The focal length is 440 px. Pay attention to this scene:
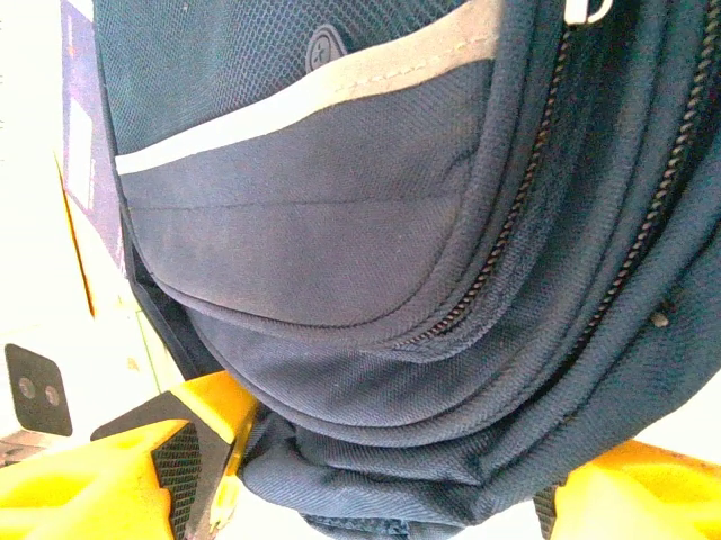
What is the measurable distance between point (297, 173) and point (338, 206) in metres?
0.02

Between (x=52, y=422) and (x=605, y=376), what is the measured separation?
0.762ft

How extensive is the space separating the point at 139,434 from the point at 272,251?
5.5 cm

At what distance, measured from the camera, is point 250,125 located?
0.12 m

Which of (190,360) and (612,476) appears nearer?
(612,476)

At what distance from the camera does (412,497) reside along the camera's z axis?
0.350 ft

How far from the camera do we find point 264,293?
12.4 cm

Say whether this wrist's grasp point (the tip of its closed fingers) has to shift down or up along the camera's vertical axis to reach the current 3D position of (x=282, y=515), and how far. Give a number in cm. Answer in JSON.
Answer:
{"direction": "down", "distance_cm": 12.6}

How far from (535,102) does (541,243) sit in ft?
0.08

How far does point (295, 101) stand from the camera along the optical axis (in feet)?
0.34

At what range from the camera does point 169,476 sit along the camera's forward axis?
0.08 m

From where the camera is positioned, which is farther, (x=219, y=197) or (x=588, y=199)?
(x=219, y=197)

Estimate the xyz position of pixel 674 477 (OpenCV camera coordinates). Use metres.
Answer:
(0.050, 0.032, 0.069)

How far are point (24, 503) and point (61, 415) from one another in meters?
0.18

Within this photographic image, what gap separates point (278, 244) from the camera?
118 mm

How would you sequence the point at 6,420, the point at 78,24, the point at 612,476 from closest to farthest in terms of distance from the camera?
the point at 612,476 < the point at 6,420 < the point at 78,24

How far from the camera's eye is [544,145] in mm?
72

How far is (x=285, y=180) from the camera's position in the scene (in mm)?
111

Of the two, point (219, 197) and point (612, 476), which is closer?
point (612, 476)

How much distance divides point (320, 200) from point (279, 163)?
0.02 m

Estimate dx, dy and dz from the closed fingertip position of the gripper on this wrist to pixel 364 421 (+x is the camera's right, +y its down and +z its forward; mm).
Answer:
(0, 0, 14)

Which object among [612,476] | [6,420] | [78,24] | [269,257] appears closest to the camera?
[612,476]

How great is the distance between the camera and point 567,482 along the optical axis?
7.7cm

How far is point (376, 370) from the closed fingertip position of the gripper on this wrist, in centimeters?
1.9

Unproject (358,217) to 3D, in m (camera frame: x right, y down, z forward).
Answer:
(0.000, -0.012, 0.097)

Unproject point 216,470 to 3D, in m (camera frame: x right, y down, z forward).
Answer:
(-0.056, 0.077, 0.172)

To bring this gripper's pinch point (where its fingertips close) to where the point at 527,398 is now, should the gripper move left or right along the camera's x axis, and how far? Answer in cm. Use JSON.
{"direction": "right", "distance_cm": 3.1}
